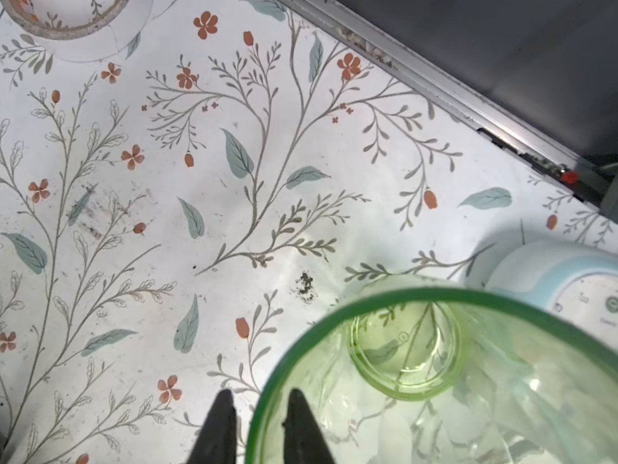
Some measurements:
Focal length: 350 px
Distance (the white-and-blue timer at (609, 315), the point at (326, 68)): 19.1 centimeters
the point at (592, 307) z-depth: 19.6 centimeters
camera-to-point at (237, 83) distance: 21.5 centimeters
